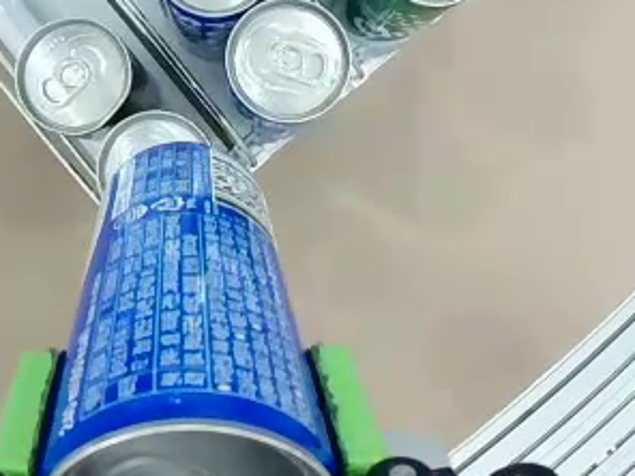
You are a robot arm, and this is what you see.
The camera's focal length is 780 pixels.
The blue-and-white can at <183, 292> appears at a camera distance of 14cm.
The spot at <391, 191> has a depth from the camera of 46cm.
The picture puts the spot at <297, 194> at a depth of 45cm.
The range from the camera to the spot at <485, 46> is 46cm.
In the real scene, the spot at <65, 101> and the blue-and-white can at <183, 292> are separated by 21cm, point to point.
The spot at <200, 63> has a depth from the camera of 43cm.
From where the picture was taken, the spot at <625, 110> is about 48cm away.
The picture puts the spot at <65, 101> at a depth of 31cm.
